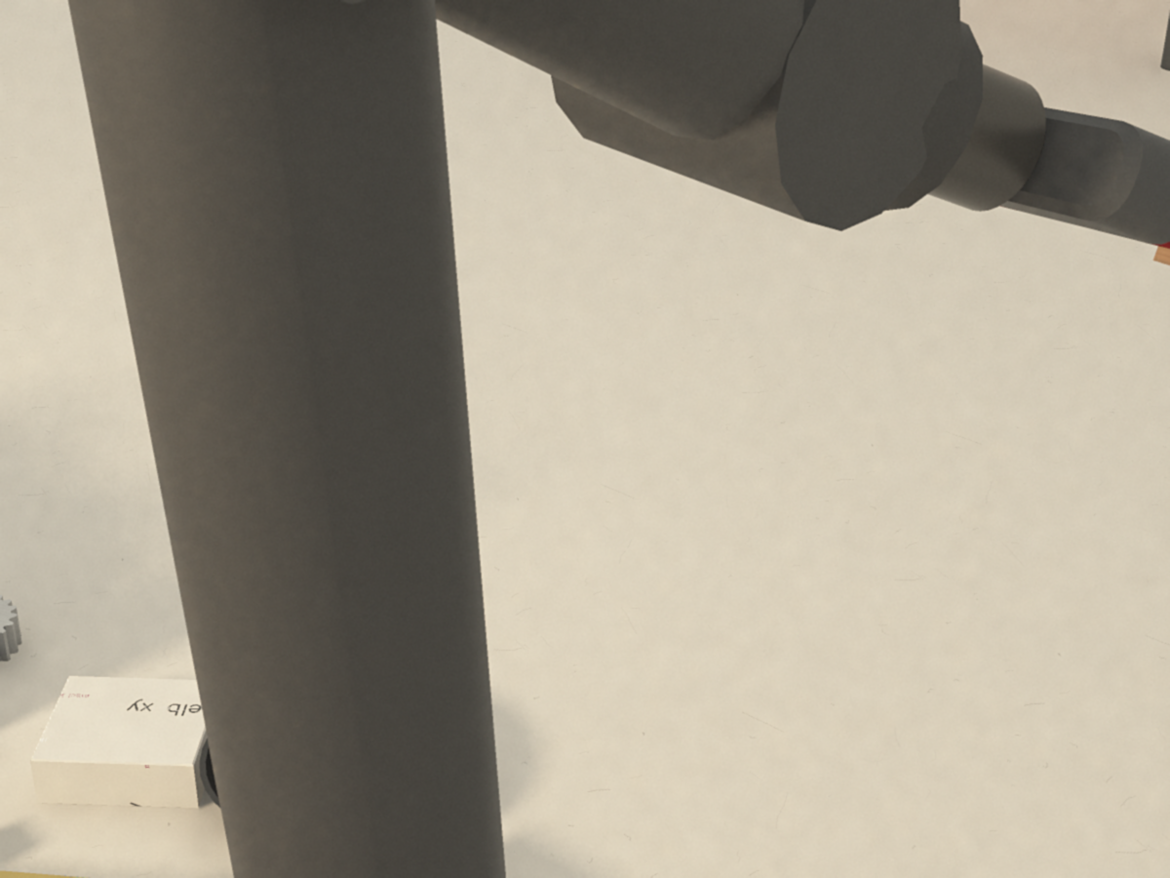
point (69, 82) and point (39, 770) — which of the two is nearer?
point (39, 770)

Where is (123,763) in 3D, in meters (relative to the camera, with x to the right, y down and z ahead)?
(-0.227, 0.160, 0.916)

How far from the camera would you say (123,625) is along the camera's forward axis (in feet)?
3.492

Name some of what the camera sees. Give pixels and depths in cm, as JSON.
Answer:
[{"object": "box", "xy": [122, 744], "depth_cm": 92.8}]

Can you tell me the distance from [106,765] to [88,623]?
0.545ft

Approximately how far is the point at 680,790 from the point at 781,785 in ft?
0.171

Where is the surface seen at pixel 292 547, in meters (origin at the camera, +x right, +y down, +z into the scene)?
(-0.063, 0.023, 0.399)

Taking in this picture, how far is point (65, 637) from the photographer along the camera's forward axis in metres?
1.054

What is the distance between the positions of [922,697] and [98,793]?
43.6 centimetres

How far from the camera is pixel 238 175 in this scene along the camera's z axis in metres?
0.353

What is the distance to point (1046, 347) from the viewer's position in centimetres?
138.5

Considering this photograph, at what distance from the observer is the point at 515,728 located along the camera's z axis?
0.987 metres

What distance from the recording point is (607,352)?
53.95 inches

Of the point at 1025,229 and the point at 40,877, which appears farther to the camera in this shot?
the point at 1025,229

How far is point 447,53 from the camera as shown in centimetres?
197.8

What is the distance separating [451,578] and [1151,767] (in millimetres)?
644

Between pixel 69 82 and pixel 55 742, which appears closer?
pixel 55 742

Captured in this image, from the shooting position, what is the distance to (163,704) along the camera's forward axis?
0.956 m
